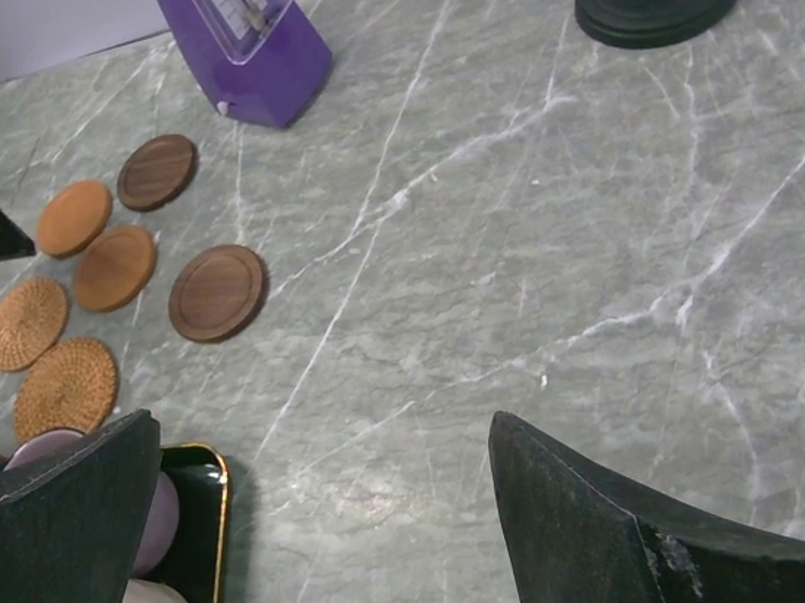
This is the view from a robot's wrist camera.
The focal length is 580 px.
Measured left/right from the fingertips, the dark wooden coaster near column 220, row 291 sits ten centimetres left.
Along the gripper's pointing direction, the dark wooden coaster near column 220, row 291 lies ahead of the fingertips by twenty-six centimetres.
